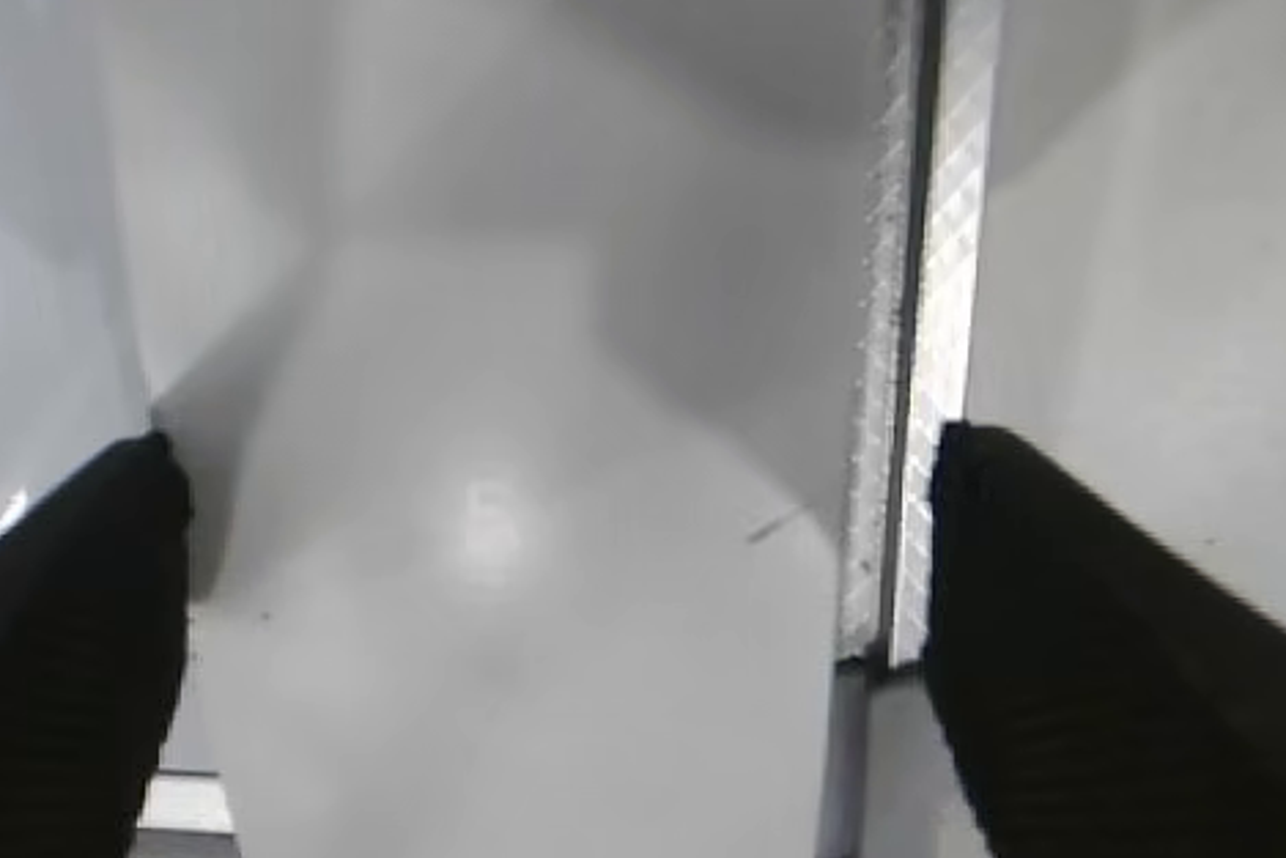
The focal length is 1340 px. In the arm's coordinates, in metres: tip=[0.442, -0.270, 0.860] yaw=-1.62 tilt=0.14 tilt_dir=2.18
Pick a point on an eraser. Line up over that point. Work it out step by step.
Eraser: pixel (500, 365)
Going straight down, the gripper lands at: (547, 514)
Gap right in the image ≈ -0.004 m
Gap up in the image ≈ 0.017 m
Image right, in the arm's axes = (cos(yaw), sin(yaw)) = (cos(-1.62), sin(-1.62)) = (-0.049, -0.999)
Image up, in the arm's axes = (-sin(yaw), cos(yaw)) = (0.999, -0.049)
Move = gap right × image right + gap up × image up = -0.004 × (-0.049, -0.999) + 0.017 × (0.999, -0.049) = (0.017, 0.003) m
Target = tip + move = (0.442, -0.270) + (0.017, 0.003) = (0.459, -0.267) m
Length of the move = √(0.017² + 0.003²) = 0.017 m
Lined up before moving (within 0.02 m)? 0.017 < 0.02, so yes
